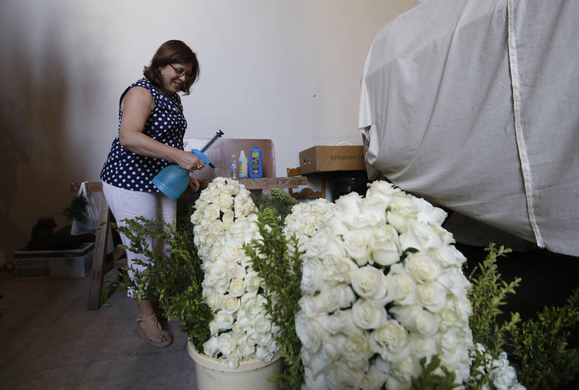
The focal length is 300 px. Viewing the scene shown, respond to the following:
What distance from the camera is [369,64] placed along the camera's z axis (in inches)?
63.8

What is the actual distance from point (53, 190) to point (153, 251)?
251cm

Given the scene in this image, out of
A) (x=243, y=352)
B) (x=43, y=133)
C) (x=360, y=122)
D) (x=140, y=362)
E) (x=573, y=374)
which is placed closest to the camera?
(x=573, y=374)

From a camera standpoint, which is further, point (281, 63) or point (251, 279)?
point (281, 63)

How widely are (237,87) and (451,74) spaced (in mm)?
1902

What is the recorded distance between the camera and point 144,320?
50.6 inches

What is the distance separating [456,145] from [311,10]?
2209 millimetres

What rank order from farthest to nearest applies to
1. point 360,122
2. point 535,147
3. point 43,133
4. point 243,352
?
point 43,133
point 360,122
point 535,147
point 243,352

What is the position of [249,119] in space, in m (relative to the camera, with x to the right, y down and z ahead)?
(-0.35, -0.66, 2.65)

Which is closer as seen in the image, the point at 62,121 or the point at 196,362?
the point at 196,362

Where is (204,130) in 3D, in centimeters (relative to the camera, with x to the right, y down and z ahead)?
(-73, -56, 257)

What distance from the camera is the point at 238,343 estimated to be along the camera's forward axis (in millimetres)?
542

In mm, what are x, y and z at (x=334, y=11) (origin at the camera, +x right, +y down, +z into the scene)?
(414, -1686, 2760)

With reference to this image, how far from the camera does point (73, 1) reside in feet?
7.61

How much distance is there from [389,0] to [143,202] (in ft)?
9.78

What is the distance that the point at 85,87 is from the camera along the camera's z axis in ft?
7.79

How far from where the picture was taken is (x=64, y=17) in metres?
2.32

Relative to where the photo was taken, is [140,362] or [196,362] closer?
[196,362]

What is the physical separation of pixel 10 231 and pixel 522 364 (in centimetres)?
325

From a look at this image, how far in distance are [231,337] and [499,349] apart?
43 cm

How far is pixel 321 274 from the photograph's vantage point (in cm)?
37

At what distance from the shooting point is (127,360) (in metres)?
1.17

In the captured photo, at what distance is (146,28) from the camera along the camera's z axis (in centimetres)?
241
